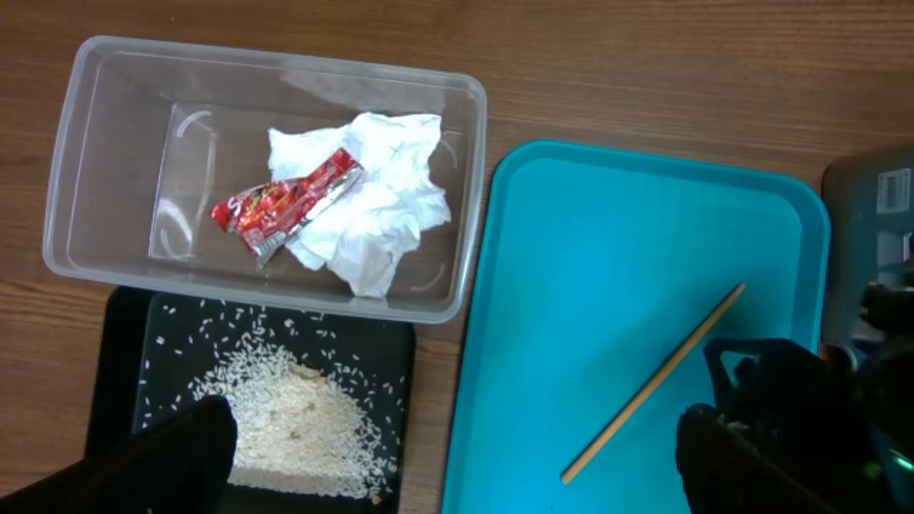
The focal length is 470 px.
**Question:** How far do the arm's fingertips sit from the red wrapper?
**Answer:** 36.1 centimetres.

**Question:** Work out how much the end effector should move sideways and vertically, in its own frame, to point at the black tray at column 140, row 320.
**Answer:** Left: 29.6 centimetres, down: 16.8 centimetres.

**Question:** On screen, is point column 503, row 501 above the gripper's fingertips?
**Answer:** No.

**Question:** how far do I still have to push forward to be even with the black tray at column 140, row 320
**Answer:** 28.7 centimetres.

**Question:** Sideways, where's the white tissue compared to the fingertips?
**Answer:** Left: 9.0 centimetres.

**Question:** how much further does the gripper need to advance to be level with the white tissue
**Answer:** 30.6 centimetres.

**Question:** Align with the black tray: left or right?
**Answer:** Left.

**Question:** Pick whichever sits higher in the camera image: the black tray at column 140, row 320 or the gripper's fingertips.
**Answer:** The black tray at column 140, row 320.

